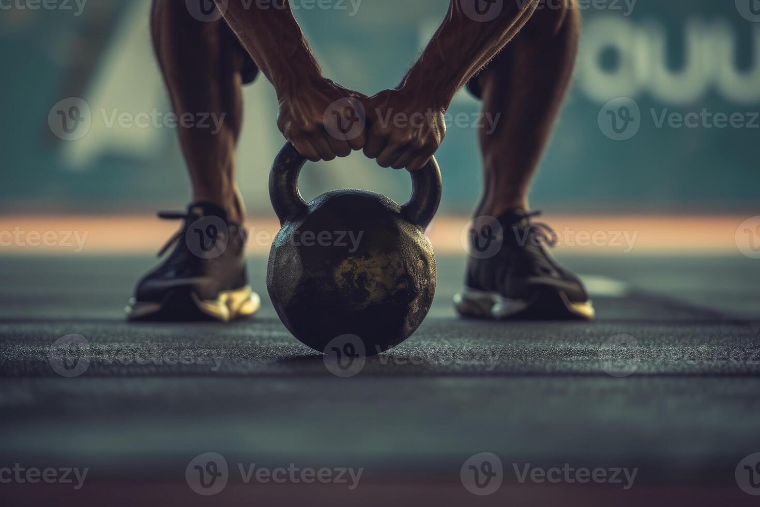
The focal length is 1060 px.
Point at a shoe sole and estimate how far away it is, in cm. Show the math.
Pixel: (520, 307)
Edges: (454, 302), (593, 310)
Size in pixels = √((593 − 454)² + (310 − 302)²) = 139 px
Actual size ≈ 19.0 cm
Depth = focal length × actual size / size in pixels = 1060 × 19.0 / 139 = 144.9 cm
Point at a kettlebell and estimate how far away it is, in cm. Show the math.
Pixel: (350, 259)
Edges: (277, 154), (407, 337)
Size in pixels = √((407 − 277)² + (337 − 154)²) = 224 px
Actual size ≈ 23.1 cm
Depth = focal length × actual size / size in pixels = 1060 × 23.1 / 224 = 109.3 cm
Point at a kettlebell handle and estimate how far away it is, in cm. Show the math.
Pixel: (298, 205)
Edges: (269, 182), (439, 196)
Size in pixels = √((439 − 269)² + (196 − 182)²) = 171 px
Actual size ≈ 18.2 cm
Depth = focal length × actual size / size in pixels = 1060 × 18.2 / 171 = 112.8 cm
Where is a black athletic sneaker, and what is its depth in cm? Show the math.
Pixel: (517, 273)
Edges: (470, 241), (592, 317)
Size in pixels = √((592 − 470)² + (317 − 241)²) = 144 px
Actual size ≈ 19.7 cm
Depth = focal length × actual size / size in pixels = 1060 × 19.7 / 144 = 145.0 cm
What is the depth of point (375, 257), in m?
1.07
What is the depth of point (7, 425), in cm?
91.6
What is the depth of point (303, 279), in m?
1.08
